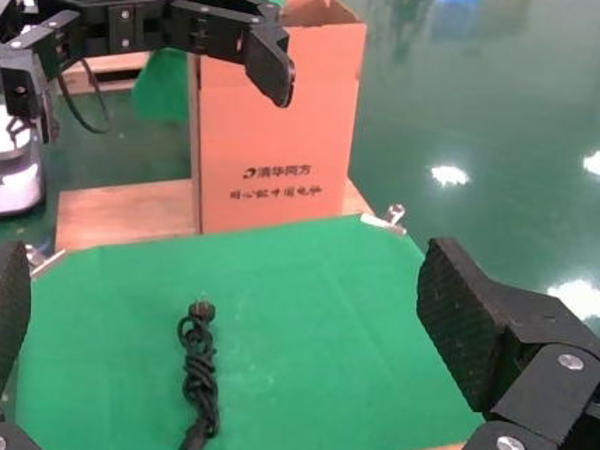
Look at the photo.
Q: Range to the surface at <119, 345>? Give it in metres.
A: 0.77
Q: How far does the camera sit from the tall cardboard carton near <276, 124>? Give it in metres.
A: 1.62
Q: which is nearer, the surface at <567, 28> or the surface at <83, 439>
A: surface at <83, 439>
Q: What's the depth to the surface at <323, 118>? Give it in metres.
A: 1.64
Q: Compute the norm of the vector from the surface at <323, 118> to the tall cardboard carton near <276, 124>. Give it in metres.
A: 0.12
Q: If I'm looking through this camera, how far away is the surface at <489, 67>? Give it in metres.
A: 3.41
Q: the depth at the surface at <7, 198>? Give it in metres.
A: 2.27
